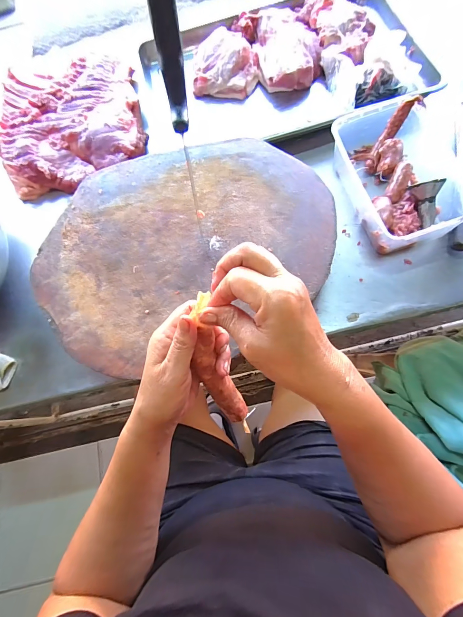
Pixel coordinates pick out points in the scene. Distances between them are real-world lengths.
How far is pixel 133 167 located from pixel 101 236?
138 mm

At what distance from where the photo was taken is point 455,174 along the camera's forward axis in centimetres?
47.3

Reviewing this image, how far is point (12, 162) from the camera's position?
586 millimetres

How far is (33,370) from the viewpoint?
50.9cm

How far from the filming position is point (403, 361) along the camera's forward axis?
1.920ft

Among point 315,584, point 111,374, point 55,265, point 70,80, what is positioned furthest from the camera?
point 70,80

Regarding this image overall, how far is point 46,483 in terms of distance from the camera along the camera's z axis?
103.6cm

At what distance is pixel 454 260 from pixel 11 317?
79.9 cm

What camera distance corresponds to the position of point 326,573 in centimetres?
22.6

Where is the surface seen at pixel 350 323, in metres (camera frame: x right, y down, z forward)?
(0.198, 0.026, 0.485)

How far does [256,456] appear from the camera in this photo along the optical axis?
1.593 feet

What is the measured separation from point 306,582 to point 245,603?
0.154 feet

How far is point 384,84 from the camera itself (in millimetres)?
557

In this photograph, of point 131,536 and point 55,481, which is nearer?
point 131,536

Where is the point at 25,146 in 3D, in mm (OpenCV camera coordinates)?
(-419, -331, 594)

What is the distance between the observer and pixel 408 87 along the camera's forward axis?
567 mm

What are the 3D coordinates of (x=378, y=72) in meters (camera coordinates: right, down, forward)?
(0.279, -0.450, 0.555)

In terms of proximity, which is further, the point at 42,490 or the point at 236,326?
the point at 42,490

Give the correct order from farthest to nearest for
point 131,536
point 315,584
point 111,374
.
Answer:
point 111,374 → point 131,536 → point 315,584

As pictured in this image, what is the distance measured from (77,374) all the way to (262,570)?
0.416 m

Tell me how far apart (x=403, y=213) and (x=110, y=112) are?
2.006ft

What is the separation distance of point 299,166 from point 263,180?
0.228 feet

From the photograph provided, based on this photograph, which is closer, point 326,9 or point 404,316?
point 404,316
